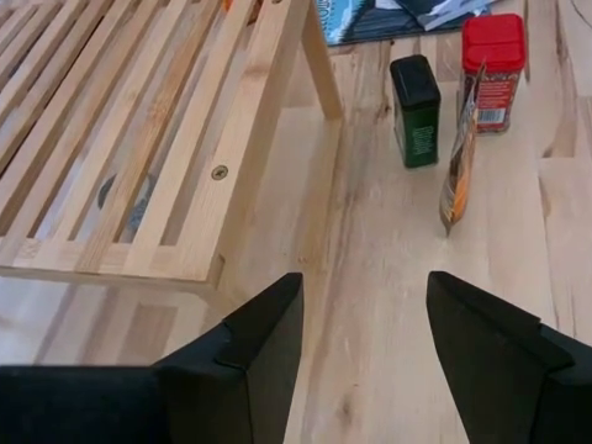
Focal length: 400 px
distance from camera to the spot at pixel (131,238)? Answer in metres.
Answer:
It's 0.220 metres away.
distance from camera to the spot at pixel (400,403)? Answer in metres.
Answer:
It's 0.288 metres away.
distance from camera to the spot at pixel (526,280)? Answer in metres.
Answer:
It's 0.307 metres away.
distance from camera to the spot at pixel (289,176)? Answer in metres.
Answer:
It's 0.424 metres away.
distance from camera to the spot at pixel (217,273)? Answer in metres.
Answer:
It's 0.191 metres away.
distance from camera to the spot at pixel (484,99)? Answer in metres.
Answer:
It's 0.344 metres away.
